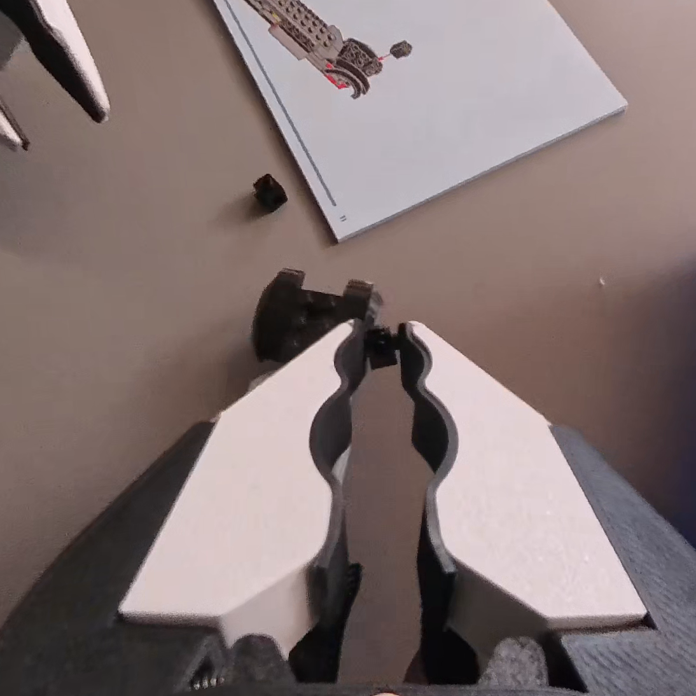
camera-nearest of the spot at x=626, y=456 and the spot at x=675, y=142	spot at x=626, y=456
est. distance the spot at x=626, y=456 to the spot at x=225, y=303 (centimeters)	15.1
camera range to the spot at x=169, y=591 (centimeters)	6.7
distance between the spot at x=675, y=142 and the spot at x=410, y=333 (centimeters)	14.8
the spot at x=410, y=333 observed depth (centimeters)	12.8
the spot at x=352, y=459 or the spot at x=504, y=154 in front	spot at x=352, y=459
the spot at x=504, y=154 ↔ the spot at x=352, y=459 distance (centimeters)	13.1
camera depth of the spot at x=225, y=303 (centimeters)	19.9
